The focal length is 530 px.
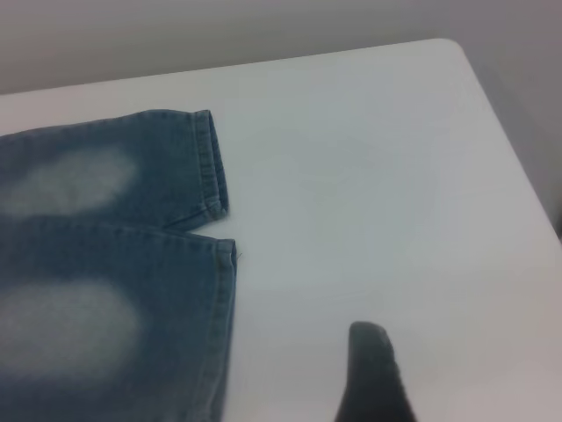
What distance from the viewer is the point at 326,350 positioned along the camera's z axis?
46.2 centimetres

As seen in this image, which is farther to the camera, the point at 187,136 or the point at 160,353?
the point at 187,136

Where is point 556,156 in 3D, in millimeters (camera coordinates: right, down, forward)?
(450, -96, 866)

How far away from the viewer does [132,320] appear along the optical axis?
19.15 inches

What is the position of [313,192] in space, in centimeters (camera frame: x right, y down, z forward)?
(4.0, -2.5, 57.8)

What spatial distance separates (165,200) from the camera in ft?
1.902

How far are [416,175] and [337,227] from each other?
111 millimetres

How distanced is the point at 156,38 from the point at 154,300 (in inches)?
16.42

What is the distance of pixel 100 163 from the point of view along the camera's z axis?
626mm

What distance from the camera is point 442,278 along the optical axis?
1.627 ft

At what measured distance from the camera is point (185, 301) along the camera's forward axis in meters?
0.497

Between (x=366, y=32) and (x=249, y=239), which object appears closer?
(x=249, y=239)

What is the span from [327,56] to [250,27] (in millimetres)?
113

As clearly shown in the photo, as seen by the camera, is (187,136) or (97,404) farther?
(187,136)

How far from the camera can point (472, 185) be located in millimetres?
563

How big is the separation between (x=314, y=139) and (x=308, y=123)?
0.030m

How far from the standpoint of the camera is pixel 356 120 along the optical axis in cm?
64.5

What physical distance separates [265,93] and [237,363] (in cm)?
36.9

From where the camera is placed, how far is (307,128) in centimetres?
64.4

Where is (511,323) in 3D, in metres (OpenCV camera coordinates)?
(0.202, 0.092, 0.462)

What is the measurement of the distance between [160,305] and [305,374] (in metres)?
0.148
